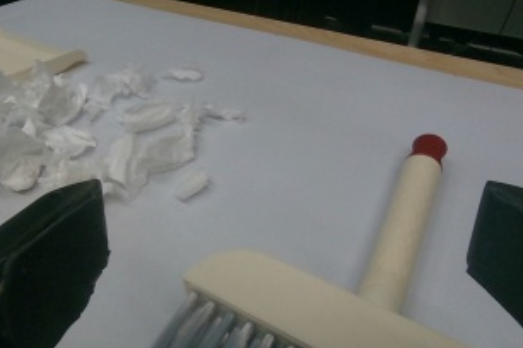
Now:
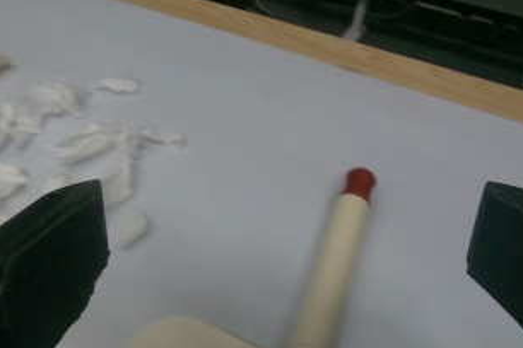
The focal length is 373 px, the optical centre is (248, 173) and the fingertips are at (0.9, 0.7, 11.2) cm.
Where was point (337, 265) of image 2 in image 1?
[410, 214]
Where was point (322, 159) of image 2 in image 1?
[386, 132]
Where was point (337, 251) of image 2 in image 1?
[409, 202]
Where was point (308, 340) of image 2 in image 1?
[382, 281]
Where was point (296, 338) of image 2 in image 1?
[369, 279]
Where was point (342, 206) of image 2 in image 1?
[412, 164]
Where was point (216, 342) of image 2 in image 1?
[282, 271]
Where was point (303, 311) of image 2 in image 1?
[375, 256]
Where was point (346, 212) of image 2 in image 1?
[416, 169]
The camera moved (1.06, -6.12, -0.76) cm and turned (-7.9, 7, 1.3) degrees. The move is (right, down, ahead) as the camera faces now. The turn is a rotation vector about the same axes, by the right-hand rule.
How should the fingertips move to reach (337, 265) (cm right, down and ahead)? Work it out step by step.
Same point in image 1: (410, 214)
Lens distortion: small
Corrected for the turn = (410, 214) rotated by (7.9, -7, -1.3) degrees = (358, 159)
Parallax in y = 159 - 265 = -106 px
Pixels from centre = 159 - 173 = -14 px
Depth = (focal length · move down - pixels from centre · move ahead) / parallax = (373 · (-6.12) - (-14) · (-0.76)) / (-106) = (-2282.76 - 10.64) / (-106) = -2293.4 / (-106) = 21.6 cm
Right of the camera = (x - centre x) · depth / focal length = (337 - 248) · 21.6 / 373 = 5.2 cm
Down from the camera = (y - centre y) · depth / focal length = (265 - 173) · 21.6 / 373 = 5.3 cm
Offset = (right, down, depth) - fingertips = (5.2, 5.3, 21.6) - (0.9, 0.7, 11.2) = (4.3, 4.6, 10.4) cm
Between the fingers? no
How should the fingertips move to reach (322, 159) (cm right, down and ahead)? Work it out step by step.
Same point in image 1: (386, 132)
Lens distortion: small
Corrected for the turn = (386, 132) rotated by (7.9, -7, -1.3) degrees = (337, 79)
Parallax in y = 79 - 159 = -80 px
Pixels from centre = 79 - 173 = -94 px
Depth = (focal length · move down - pixels from centre · move ahead) / parallax = (373 · (-6.12) - (-94) · (-0.76)) / (-80) = (-2282.76 - 71.44) / (-80) = -2354.2 / (-80) = 29.4 cm
Right of the camera = (x - centre x) · depth / focal length = (322 - 248) · 29.4 / 373 = 5.8 cm
Down from the camera = (y - centre y) · depth / focal length = (159 - 173) · 29.4 / 373 = -1.1 cm
Offset = (right, down, depth) - fingertips = (5.8, -1.1, 29.4) - (0.9, 0.7, 11.2) = (4.9, -1.8, 18.2) cm
Between the fingers? no
